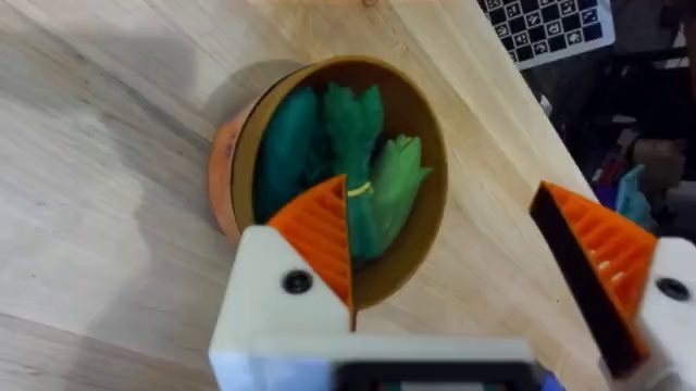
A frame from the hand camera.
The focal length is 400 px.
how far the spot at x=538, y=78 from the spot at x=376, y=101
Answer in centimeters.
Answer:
The spot at x=538, y=78 and the spot at x=376, y=101 are 223.5 cm apart.
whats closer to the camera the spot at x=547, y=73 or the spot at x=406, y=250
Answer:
Of the spot at x=547, y=73 and the spot at x=406, y=250, the one in front from the camera's view is the spot at x=406, y=250.
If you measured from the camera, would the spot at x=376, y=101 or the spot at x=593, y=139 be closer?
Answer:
Weighing the spot at x=376, y=101 against the spot at x=593, y=139 for camera distance, the nearer is the spot at x=376, y=101.
